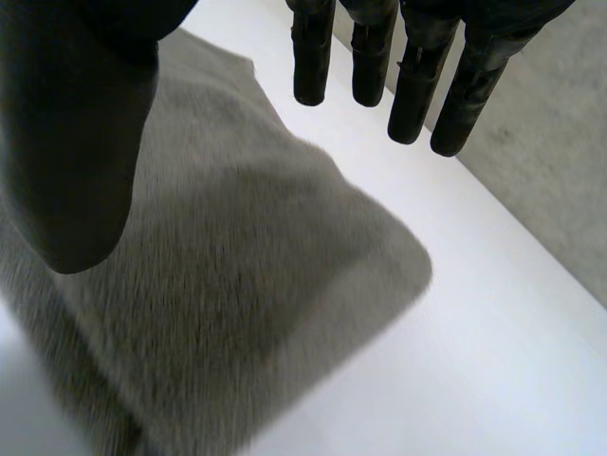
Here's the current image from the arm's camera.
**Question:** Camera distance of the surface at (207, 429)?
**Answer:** around 15.6 cm

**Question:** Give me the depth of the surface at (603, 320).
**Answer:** around 52.2 cm

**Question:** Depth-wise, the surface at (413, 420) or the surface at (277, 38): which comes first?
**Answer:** the surface at (413, 420)

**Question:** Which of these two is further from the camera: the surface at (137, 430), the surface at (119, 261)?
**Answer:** the surface at (119, 261)

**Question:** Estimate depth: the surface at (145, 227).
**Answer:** around 19.8 cm

